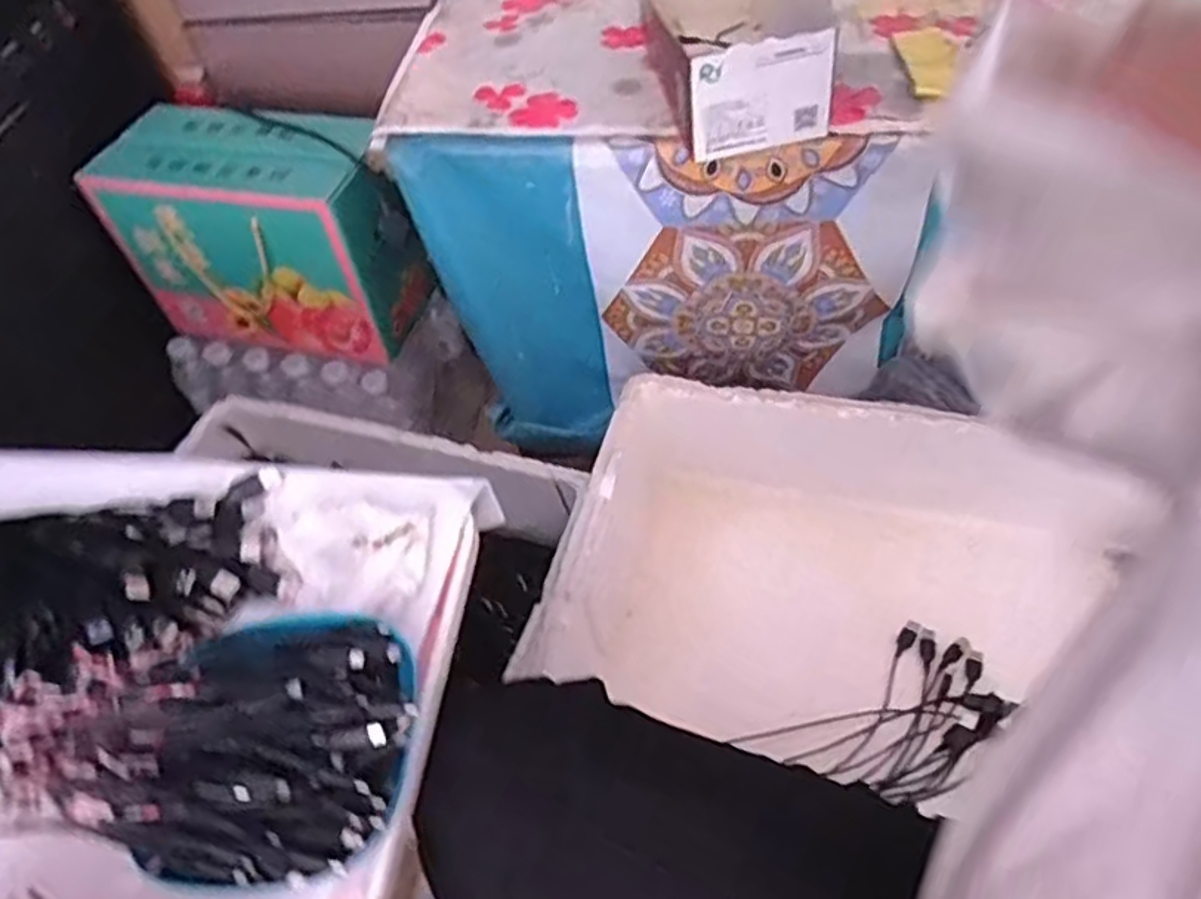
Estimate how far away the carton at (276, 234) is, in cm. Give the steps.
Opposite edges: (97, 216), (422, 246)
Actual size ~ 40.5 cm
Apparent size = sqrt((422 - 97)**2 + (246 - 216)**2) = 326 px
Focal length ~ 840 px
Depth = focal length * actual size / apparent size = 840 * 40.5 / 326 = 104.4 cm
